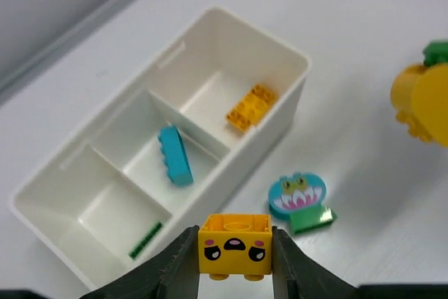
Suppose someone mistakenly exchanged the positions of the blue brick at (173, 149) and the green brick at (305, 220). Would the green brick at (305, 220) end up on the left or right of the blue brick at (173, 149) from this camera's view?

left

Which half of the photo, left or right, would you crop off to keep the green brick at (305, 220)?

left

